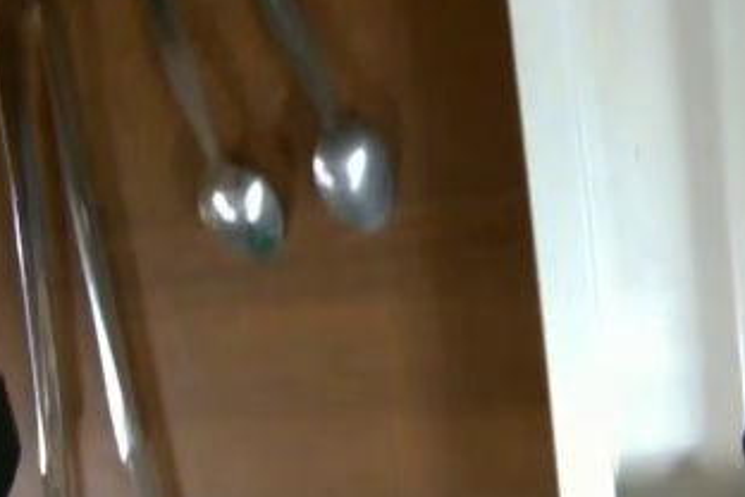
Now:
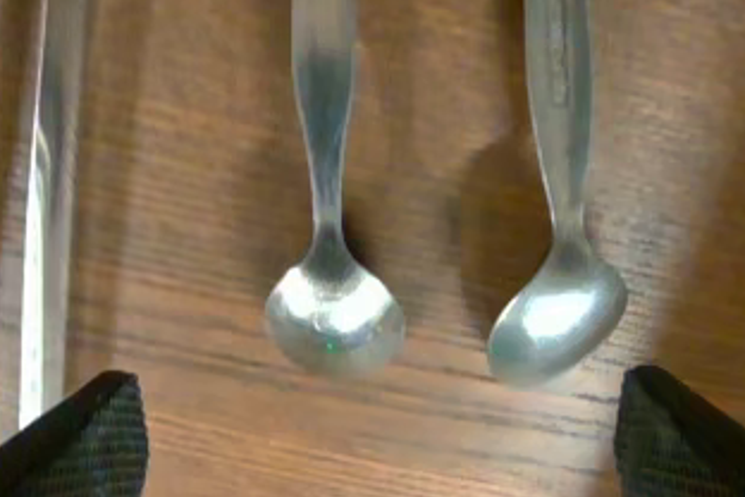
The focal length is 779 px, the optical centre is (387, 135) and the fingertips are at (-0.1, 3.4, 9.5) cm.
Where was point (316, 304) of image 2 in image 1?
[232, 209]
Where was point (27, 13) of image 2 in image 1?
[49, 108]
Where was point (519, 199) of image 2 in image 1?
[312, 115]
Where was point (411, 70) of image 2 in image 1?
[235, 71]
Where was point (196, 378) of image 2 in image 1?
[190, 288]
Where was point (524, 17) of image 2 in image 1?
[272, 23]
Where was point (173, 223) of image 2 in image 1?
[149, 198]
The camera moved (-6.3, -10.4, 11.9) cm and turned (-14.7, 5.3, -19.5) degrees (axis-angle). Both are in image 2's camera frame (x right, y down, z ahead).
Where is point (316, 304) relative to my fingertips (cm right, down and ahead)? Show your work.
Match in image 1: (232, 209)
Lens distortion: small
Corrected for the turn = (232, 209) rotated by (14.7, -5.3, 19.5) degrees = (171, -61)
Disparity in y = -61 - 304 = -365 px
Pixels from centre = -61 - 135 = -196 px
Depth = (focal length · move down - pixels from centre · move ahead) / disparity = (779 · (-10.4) - (-196) · 11.9) / (-365) = (-8101.6 - (-2332.4)) / (-365) = -5769.2 / (-365) = 15.8 cm
Right of the camera = (x - centre x) · depth / focal length = (316 - 387) · 15.8 / 779 = -1.4 cm
Down from the camera = (y - centre y) · depth / focal length = (304 - 135) · 15.8 / 779 = 3.4 cm
From the fingertips = (right, down, depth) - fingertips = (-1.4, 3.4, 15.8) - (-0.1, 3.4, 9.5) = (-1.3, 0.0, 6.3) cm
Is that point where the fingertips would close? no
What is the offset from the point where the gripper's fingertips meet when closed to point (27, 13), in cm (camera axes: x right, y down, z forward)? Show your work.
Match in image 1: (49, 108)
Lens distortion: small
Corrected for the turn = (49, 108) rotated by (14.7, -5.3, 19.5) degrees = (3, -241)
Disparity in y = -241 - 13 = -254 px
Pixels from centre = -241 - 135 = -376 px
Depth = (focal length · move down - pixels from centre · move ahead) / disparity = (779 · (-10.4) - (-376) · 11.9) / (-254) = (-8101.6 - (-4474.4)) / (-254) = -3627.2 / (-254) = 14.3 cm
Right of the camera = (x - centre x) · depth / focal length = (27 - 387) · 14.3 / 779 = -6.6 cm
Down from the camera = (y - centre y) · depth / focal length = (13 - 135) · 14.3 / 779 = -2.2 cm
From the fingertips = (right, down, depth) - fingertips = (-6.6, -2.2, 14.3) - (-0.1, 3.4, 9.5) = (-6.5, -5.6, 4.8) cm
Is that point where the fingertips would close? no
